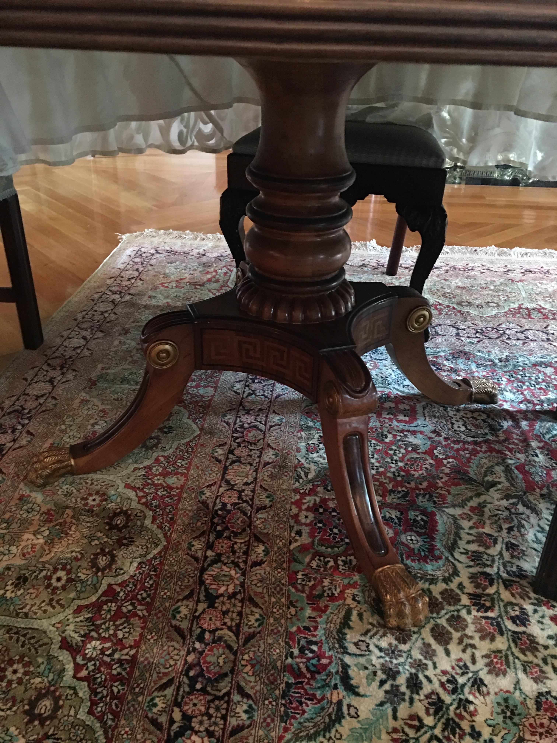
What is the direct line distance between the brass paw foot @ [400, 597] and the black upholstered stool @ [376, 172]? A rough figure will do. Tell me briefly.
Straight line: 3 ft.
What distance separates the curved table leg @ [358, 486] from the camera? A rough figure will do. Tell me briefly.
That's 4 ft.
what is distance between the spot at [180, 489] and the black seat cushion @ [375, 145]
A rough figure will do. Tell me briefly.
Around 3 ft, point to point.
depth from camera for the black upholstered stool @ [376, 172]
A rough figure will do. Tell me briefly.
That's 6 ft.
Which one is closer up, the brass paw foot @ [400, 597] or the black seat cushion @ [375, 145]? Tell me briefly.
The brass paw foot.
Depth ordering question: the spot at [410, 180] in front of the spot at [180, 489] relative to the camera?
No.
